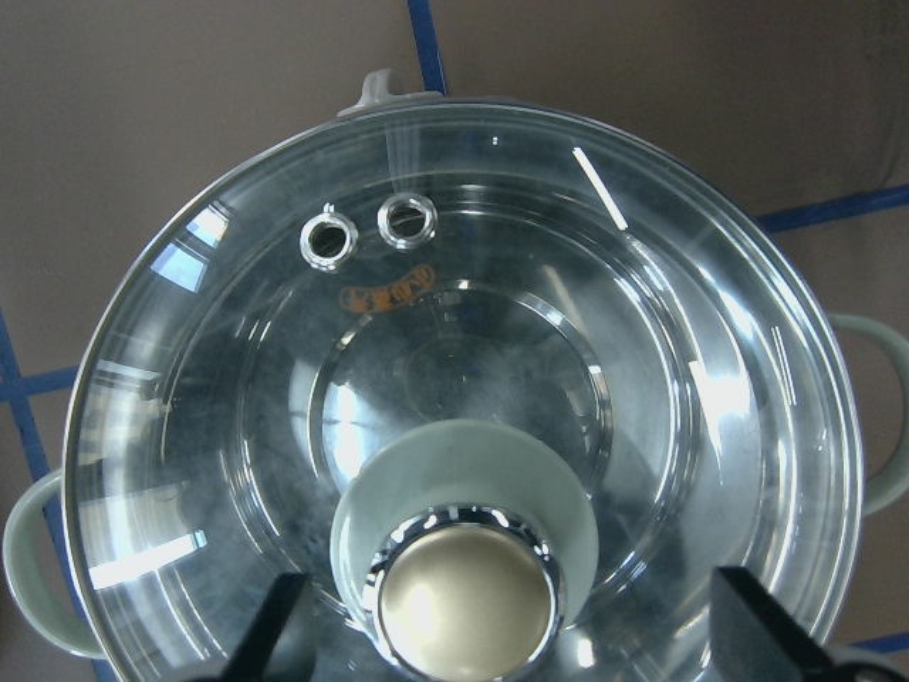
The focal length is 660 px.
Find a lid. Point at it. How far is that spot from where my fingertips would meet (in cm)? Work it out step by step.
Where the fingertips would meet: at (507, 583), depth ≈ 16.0 cm
Lid: at (412, 266), depth ≈ 25.2 cm
Ahead = object depth − fingertip depth = 25.2 − 16.0 = 9.2 cm
Right of the fingertips ≈ -3.0 cm
Down from the fingertips ≈ -8.7 cm
Distance = √(ahead² + right² + down²) = √(9.2² + (-3.0)² + (-8.7)²) = 13.0 cm
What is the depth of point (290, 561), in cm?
26.0
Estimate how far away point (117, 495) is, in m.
0.202
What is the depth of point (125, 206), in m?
0.317
